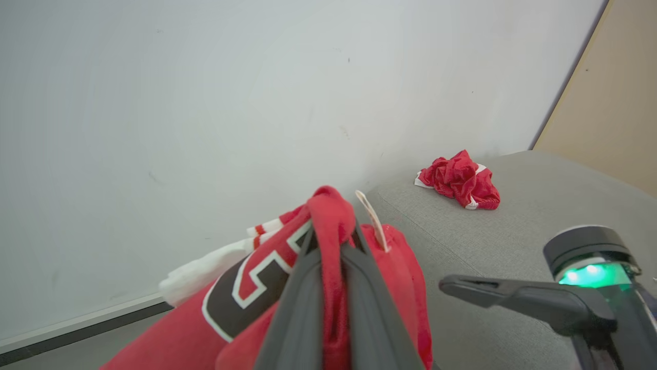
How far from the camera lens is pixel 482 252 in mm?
463

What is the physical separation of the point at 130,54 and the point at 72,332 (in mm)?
601

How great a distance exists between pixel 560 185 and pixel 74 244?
117.1 cm

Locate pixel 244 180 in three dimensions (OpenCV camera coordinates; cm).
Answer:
(-19.6, -3.6, 57.8)

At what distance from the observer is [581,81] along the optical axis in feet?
4.35

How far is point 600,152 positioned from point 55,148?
214.9cm

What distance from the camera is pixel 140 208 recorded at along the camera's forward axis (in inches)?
19.03

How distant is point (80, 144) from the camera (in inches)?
15.10

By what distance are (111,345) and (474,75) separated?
1290 millimetres

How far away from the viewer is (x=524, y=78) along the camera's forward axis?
1069mm

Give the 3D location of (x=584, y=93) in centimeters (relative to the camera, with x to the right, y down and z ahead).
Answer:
(143.0, -57.3, 132.4)

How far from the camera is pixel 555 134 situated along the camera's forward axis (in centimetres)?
148.6

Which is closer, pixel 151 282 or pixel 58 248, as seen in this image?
pixel 58 248

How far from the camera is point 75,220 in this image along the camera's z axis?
43.0 cm

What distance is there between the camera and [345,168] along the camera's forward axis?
73.7cm

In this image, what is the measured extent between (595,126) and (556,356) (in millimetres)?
1615

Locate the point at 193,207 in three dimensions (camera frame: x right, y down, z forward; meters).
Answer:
(-0.295, 0.025, 0.543)

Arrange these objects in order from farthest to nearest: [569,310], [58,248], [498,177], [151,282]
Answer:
[498,177] > [151,282] > [58,248] > [569,310]

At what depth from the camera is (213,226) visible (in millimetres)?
594

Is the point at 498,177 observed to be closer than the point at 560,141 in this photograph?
Yes

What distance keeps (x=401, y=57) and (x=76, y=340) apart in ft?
3.40

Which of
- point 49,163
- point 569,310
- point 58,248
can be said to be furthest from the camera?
point 58,248

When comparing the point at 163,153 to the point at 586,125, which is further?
the point at 586,125
